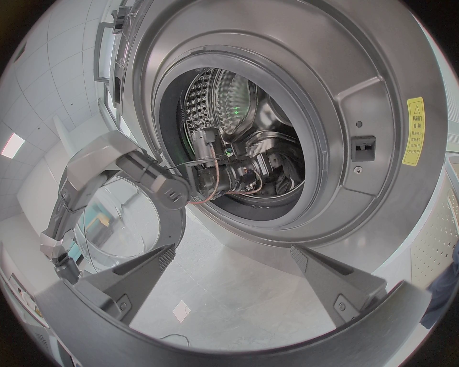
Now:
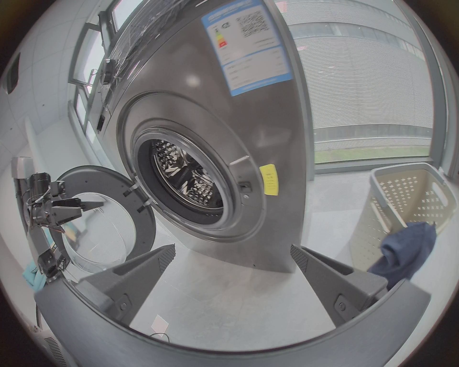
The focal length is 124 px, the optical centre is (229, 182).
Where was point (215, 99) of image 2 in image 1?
out of view
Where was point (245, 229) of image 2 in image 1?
[324, 230]
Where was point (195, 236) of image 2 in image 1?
[235, 234]
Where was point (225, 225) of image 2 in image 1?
[292, 223]
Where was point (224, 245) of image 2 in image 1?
[275, 249]
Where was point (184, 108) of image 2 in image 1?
[243, 2]
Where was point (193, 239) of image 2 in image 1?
[229, 235]
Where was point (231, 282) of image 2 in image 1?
[272, 291]
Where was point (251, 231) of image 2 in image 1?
[333, 234]
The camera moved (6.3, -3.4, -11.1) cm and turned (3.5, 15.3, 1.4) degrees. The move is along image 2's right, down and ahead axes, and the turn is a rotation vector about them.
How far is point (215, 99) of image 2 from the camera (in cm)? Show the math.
Match in image 1: out of view, so can't triangulate
Estimated depth ≈ 13.1 cm
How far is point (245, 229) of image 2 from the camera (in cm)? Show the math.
Match in image 1: (324, 230)
Lens distortion: too large to triangulate
Estimated depth ≈ 29.0 cm
